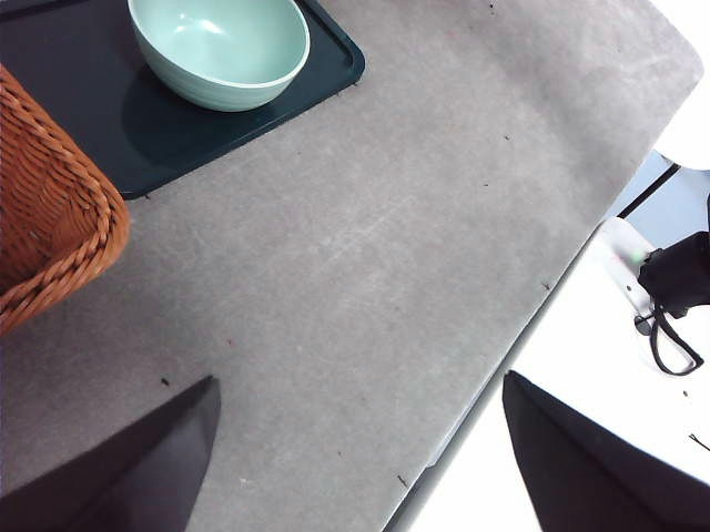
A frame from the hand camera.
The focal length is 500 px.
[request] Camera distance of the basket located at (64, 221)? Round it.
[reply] 0.27 meters
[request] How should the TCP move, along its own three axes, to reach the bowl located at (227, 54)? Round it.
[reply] Left: 0.11 meters / up: 0.09 meters / forward: 0.33 meters
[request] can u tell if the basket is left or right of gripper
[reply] Left
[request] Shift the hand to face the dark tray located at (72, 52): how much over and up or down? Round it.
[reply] Left: 0.20 meters / up: 0.09 meters
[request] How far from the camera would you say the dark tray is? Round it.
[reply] 0.35 meters
